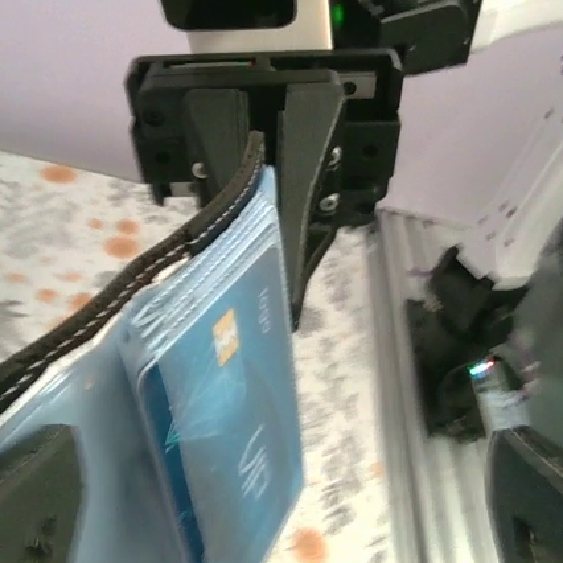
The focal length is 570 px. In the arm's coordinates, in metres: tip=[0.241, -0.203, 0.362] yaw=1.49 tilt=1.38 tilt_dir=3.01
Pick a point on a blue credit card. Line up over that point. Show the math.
Blue credit card: at (224, 427)
Where the gripper would land: below the image
Offset right in the image ≈ -0.009 m
Offset up in the image ≈ 0.023 m
Image right, in the arm's axes = (cos(yaw), sin(yaw)) = (cos(1.49), sin(1.49)) = (0.081, 0.997)
Image up, in the arm's axes = (-sin(yaw), cos(yaw)) = (-0.997, 0.081)
Move = offset right × image right + offset up × image up = -0.009 × (0.081, 0.997) + 0.023 × (-0.997, 0.081) = (-0.024, -0.007) m
Target = tip + move = (0.241, -0.203) + (-0.024, -0.007) = (0.217, -0.210) m
Distance to move = √((-0.024)² + (-0.007)²) = 0.025 m
Lined up to begin with (within 0.02 m)? 0.025 ≥ 0.02, so no
